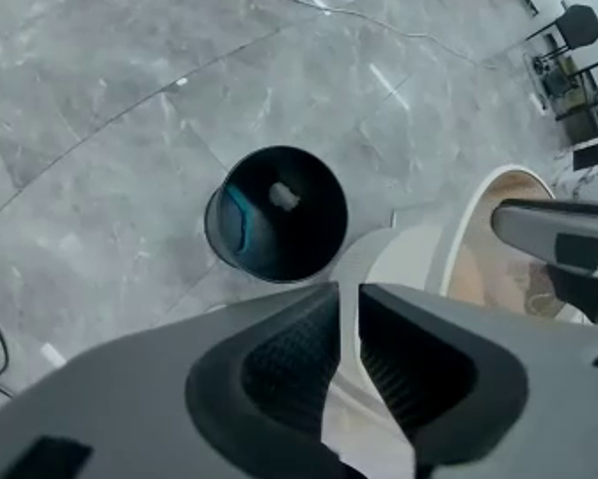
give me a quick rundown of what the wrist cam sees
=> A gripper with two dark ridged jaws points at a grey marble-look tiled floor. A dark round bin with something small and pale inside stands ahead of it, next to a large whitish rounded object. Some dark furniture shows in the top right corner.
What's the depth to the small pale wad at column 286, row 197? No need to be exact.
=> 625 mm
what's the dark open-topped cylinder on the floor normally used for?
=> Probably holding trash
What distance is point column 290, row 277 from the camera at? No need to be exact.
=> 457 mm
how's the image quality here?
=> It's a bit soft and low-res, but the scene is lit well enough to make out.
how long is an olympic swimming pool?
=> 50 metres
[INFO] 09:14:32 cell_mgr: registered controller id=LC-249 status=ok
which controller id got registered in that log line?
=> The registered controller id is LC-249.
